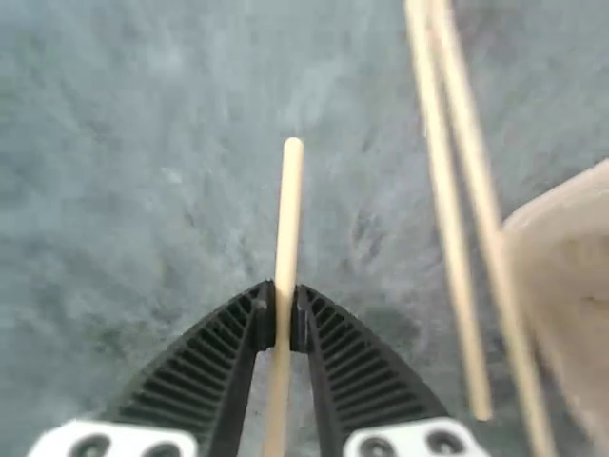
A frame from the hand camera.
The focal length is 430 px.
Estimate depth: the surface at column 81, row 148.
[A] 158 mm
[B] 227 mm
Answer: A
Along the viewing direction, how far away is the surface at column 135, row 102?
[A] 47 mm
[B] 87 mm
[C] 296 mm
[D] 161 mm
Answer: D
Quick one: depth of the surface at column 349, row 157?
[A] 687 mm
[B] 163 mm
[C] 334 mm
[D] 79 mm
Answer: B
Estimate the distance between the camera and the surface at column 394, row 396.
[A] 88 mm
[B] 28 mm
[C] 16 mm
[D] 50 mm
Answer: A
What distance is the surface at column 456, row 62 from the camera at?
[A] 524 mm
[B] 169 mm
[C] 298 mm
[D] 96 mm
Answer: B
Depth estimate for the surface at column 492, row 168, please.
[A] 91 mm
[B] 165 mm
Answer: B
Guess how far the surface at column 101, row 119 is from the lens.
[A] 159 mm
[B] 308 mm
[C] 597 mm
[D] 82 mm
Answer: A
how far the surface at column 456, row 62 from the surface at column 101, row 119
[A] 280 mm
[B] 137 mm
[C] 67 mm
[D] 574 mm
Answer: B
